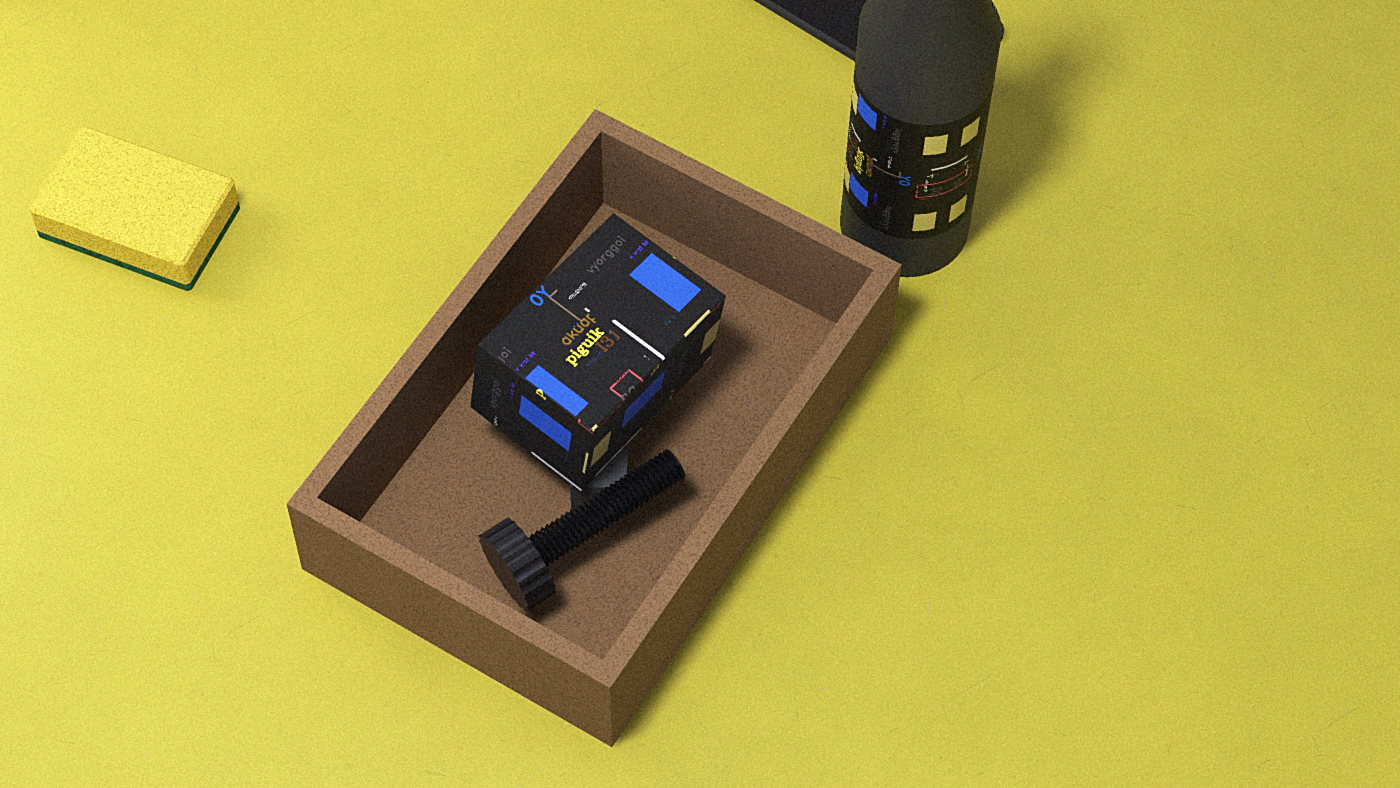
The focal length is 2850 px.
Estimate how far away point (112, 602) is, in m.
1.541
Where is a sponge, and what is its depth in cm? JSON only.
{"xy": [135, 208], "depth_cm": 163.6}
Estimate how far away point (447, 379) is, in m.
1.581
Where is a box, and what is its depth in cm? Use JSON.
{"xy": [596, 351], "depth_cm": 150.5}
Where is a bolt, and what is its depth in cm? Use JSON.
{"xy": [571, 529], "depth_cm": 151.8}
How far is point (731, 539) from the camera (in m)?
1.519
